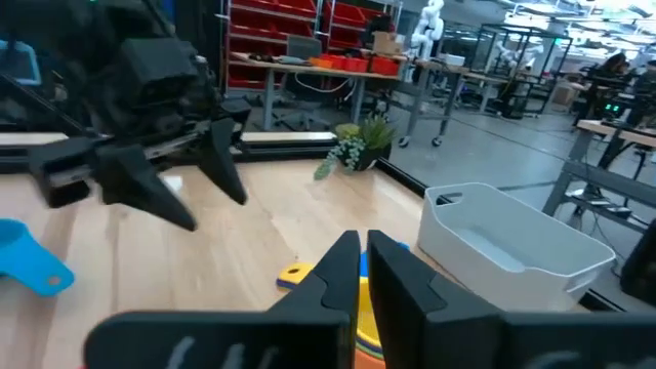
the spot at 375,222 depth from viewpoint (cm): 51.3
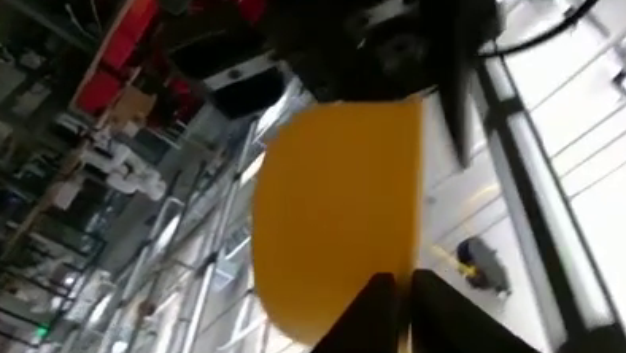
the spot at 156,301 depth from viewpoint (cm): 554.3
